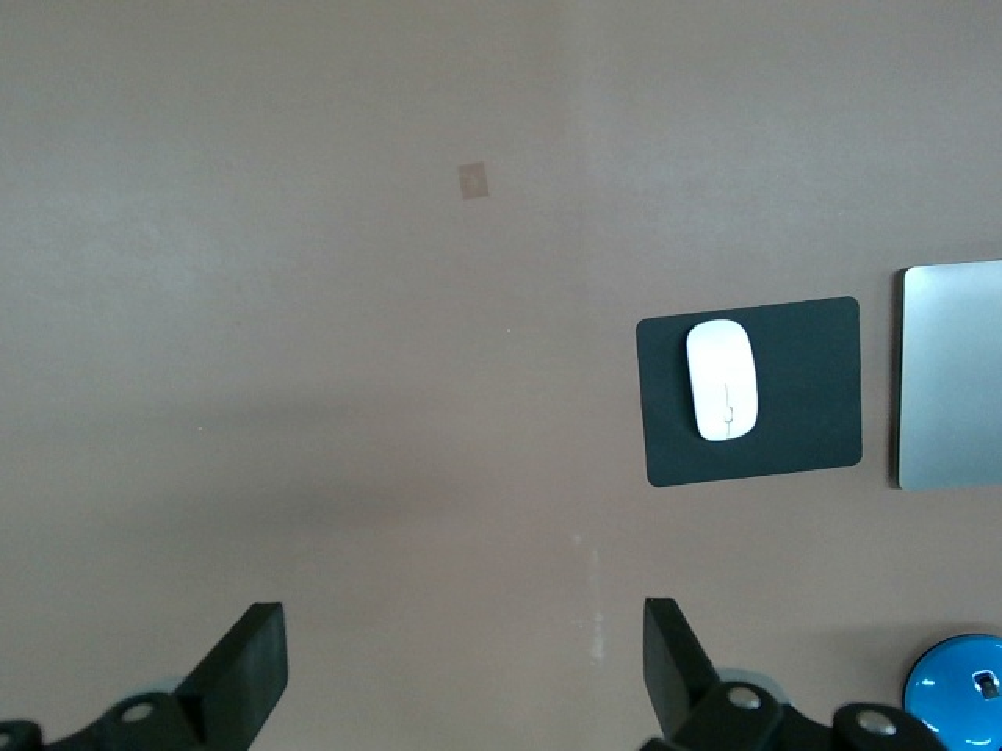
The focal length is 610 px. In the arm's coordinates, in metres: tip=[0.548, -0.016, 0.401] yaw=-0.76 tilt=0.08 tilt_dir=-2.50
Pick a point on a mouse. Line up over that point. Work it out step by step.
Mouse: at (717, 348)
Where the gripper would land: (500, 374)
Error right in the image ≈ 0.197 m
Error up in the image ≈ 0.023 m
Image right, in the arm's axes = (cos(yaw), sin(yaw)) = (cos(-0.76), sin(-0.76)) = (0.725, -0.689)
Image up, in the arm's axes = (-sin(yaw), cos(yaw)) = (0.689, 0.725)
Move = error right * image right + error up * image up = 0.197 * (0.725, -0.689) + 0.023 * (0.689, 0.725) = (0.159, -0.119) m
Target = tip + move = (0.548, -0.016) + (0.159, -0.119) = (0.707, -0.135) m
Distance to move = sqrt(0.159^2 + (-0.119)^2) = 0.199 m
Lined up before moving (within 0.02 m)? 0.199 >= 0.02, so no
